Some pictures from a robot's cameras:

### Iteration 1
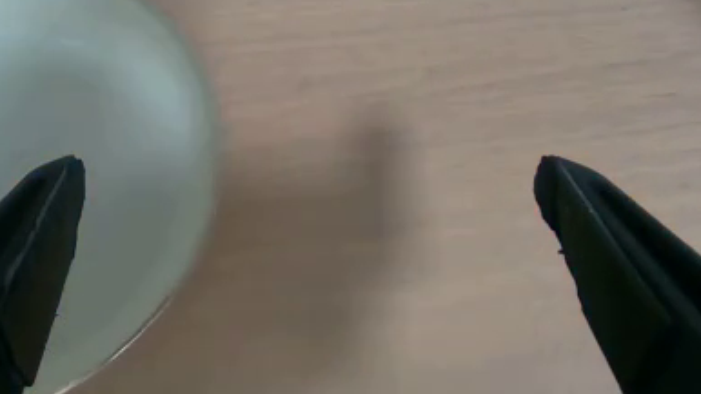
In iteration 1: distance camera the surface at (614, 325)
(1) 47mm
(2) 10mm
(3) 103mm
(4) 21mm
3

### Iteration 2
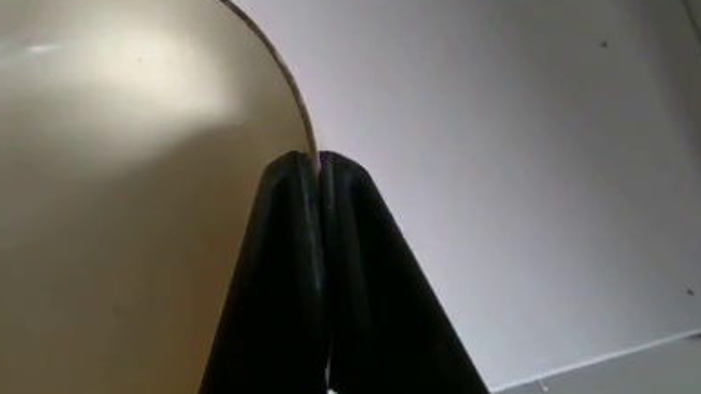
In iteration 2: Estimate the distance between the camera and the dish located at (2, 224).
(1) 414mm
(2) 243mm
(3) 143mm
3
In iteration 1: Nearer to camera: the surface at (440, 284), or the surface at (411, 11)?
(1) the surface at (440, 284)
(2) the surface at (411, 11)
1

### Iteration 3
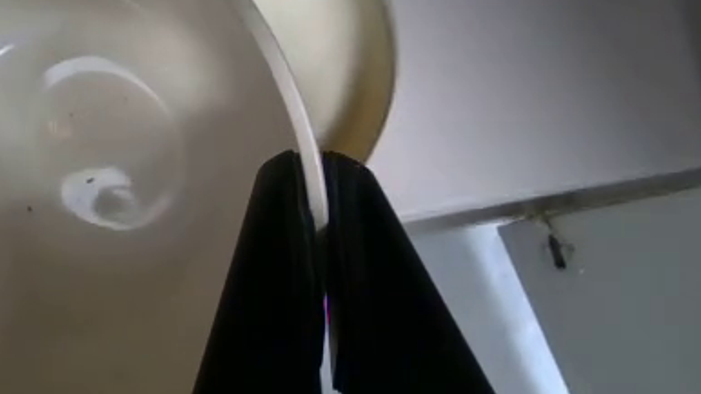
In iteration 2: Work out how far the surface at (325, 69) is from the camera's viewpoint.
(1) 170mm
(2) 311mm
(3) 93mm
1
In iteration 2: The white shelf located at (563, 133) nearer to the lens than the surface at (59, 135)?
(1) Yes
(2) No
2
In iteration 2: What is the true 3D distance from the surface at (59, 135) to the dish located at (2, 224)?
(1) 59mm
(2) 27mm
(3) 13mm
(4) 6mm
2
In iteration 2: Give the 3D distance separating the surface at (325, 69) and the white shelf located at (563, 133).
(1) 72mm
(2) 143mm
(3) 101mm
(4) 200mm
1
